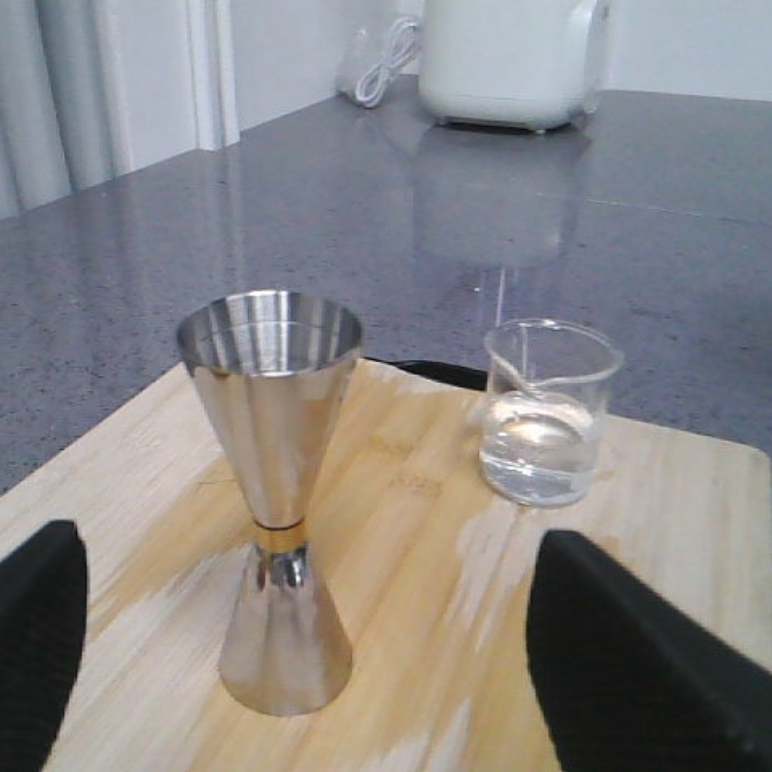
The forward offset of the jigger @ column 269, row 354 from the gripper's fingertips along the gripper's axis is 9.7 centimetres.
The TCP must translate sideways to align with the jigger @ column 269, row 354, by 1.0 centimetres left.
